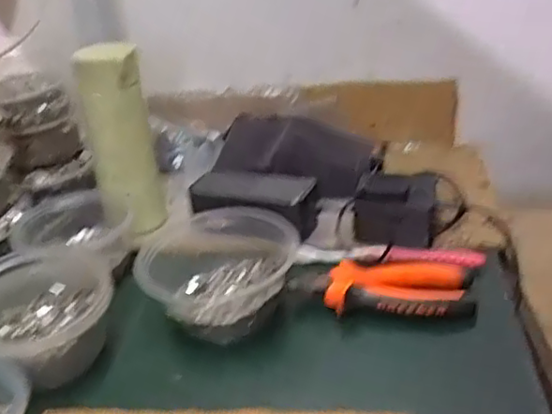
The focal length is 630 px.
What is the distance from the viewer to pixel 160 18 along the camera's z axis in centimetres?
84.2

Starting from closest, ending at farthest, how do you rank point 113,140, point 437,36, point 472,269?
point 472,269 → point 113,140 → point 437,36

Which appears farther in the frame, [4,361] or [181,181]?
[181,181]

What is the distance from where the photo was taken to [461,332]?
50.4cm

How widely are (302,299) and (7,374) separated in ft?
0.788

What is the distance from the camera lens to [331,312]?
1.769 ft

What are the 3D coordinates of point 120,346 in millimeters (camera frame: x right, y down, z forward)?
(-136, 121, 545)

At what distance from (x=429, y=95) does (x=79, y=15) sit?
0.411 metres

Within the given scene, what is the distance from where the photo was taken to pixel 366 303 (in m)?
0.527

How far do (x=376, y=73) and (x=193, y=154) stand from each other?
276 millimetres

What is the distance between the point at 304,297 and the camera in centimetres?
54.6

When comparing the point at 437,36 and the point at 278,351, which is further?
the point at 437,36

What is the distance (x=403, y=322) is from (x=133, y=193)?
313 mm

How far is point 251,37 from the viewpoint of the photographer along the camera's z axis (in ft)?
2.781

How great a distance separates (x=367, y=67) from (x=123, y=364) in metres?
0.523

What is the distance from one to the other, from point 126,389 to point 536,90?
0.591m

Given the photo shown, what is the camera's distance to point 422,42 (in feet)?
2.554

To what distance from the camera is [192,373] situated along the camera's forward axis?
502 mm

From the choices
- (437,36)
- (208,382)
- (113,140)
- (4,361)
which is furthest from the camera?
(437,36)

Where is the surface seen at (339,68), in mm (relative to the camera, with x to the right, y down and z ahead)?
(87, -190, 868)

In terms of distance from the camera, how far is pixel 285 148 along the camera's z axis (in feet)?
2.341

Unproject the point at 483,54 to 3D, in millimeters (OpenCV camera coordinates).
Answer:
(240, -177, 740)

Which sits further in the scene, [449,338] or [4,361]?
[449,338]
